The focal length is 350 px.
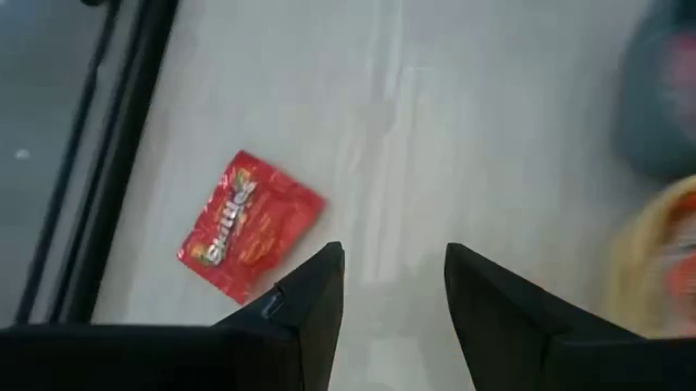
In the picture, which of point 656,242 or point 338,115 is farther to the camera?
point 338,115

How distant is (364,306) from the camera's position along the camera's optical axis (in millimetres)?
204

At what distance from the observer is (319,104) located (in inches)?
9.44

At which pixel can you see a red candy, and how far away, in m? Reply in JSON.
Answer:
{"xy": [250, 224], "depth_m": 0.220}

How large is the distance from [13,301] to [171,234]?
0.138 meters

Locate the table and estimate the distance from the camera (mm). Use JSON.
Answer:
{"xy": [457, 141], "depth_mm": 211}

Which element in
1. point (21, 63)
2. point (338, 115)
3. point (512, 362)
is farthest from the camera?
point (21, 63)

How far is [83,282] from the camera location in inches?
9.68

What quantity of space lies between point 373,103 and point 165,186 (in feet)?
0.530

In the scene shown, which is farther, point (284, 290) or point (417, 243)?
point (417, 243)

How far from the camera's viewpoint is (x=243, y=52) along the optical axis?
265 mm

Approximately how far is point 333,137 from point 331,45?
2.76 inches

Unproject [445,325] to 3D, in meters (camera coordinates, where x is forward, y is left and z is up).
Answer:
(0.191, -0.051, -0.069)

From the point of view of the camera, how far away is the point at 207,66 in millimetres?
271

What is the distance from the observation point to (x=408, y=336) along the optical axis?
0.195 metres

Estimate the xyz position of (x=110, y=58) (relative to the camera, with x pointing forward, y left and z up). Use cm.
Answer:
(29.7, 20.5, 12.0)

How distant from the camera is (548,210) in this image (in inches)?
7.52

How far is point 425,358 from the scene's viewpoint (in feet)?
0.624

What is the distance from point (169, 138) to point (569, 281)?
0.915ft
